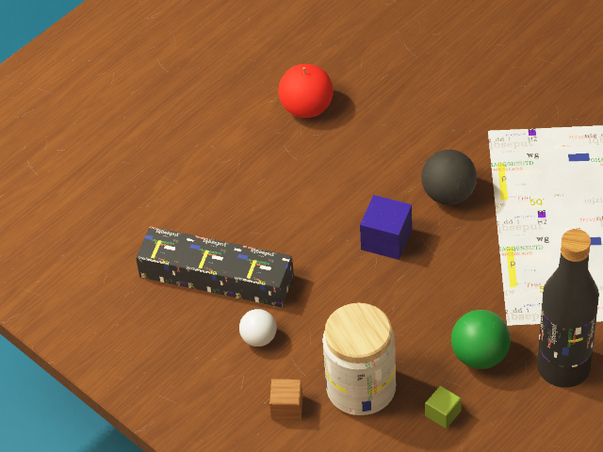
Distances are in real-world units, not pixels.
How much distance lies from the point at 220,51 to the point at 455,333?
57.1cm

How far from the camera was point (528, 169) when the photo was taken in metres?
2.346

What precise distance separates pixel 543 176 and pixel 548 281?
31.2cm

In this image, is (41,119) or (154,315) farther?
(41,119)

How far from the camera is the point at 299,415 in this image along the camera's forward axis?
2131 millimetres

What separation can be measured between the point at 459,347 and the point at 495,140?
0.348m

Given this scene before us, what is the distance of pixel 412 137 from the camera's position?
238.7cm

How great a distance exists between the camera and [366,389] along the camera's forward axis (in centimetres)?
209.1

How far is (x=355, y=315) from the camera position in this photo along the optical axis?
207.9 cm

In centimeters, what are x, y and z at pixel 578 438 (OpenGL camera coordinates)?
(30.4, -23.3, -210.5)

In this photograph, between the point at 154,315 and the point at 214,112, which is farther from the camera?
the point at 214,112

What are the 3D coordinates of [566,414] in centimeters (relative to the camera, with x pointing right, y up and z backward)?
(29.4, -21.0, -212.5)

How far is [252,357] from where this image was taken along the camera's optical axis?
2.195m

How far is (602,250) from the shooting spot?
226.2cm

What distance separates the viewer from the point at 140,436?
2.137m

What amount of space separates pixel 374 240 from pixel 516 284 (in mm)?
174

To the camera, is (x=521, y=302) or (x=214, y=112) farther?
(x=214, y=112)

